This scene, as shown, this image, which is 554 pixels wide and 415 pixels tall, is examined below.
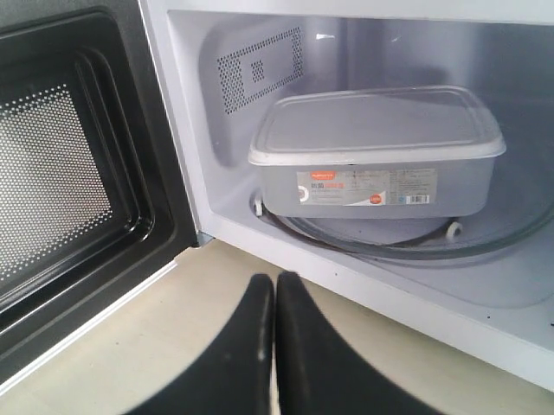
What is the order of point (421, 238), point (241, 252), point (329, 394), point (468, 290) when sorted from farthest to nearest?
1. point (241, 252)
2. point (421, 238)
3. point (468, 290)
4. point (329, 394)

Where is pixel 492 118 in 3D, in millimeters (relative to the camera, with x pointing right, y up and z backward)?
(162, 53, -322)

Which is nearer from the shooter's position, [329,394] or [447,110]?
[329,394]

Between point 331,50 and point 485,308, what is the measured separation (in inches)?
13.66

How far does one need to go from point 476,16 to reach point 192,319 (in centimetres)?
28.6

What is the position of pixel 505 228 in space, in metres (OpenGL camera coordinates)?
(0.170, -0.029, -0.320)

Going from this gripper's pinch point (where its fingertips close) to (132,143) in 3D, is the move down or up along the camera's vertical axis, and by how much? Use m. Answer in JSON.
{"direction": "up", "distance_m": 0.066}

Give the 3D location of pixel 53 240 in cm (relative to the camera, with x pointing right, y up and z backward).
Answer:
(-16.5, -3.8, -32.0)

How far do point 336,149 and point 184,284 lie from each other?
182mm

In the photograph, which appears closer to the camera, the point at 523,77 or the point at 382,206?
the point at 382,206

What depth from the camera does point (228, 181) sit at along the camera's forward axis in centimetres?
39.8

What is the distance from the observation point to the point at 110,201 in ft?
1.102

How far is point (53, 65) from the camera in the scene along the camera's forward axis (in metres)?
0.284

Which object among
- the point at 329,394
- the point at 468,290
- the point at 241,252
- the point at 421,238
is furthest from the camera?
the point at 241,252

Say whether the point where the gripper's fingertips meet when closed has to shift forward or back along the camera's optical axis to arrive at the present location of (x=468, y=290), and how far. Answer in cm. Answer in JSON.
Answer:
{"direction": "forward", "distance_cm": 16.5}

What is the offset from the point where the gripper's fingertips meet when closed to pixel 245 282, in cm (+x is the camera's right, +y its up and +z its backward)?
(-2.6, -5.0, -25.7)

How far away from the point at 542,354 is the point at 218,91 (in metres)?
0.307

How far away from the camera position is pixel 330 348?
7.9cm

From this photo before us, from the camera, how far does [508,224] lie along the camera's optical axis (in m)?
0.322

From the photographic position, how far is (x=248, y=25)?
40.2cm

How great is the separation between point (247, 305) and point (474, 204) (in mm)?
272

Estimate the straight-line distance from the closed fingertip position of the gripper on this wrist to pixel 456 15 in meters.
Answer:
0.151

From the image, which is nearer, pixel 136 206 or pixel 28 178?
pixel 28 178

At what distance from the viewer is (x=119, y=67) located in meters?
0.299

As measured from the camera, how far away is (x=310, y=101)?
16.09 inches

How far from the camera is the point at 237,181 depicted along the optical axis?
16.14 inches

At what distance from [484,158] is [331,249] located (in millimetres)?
125
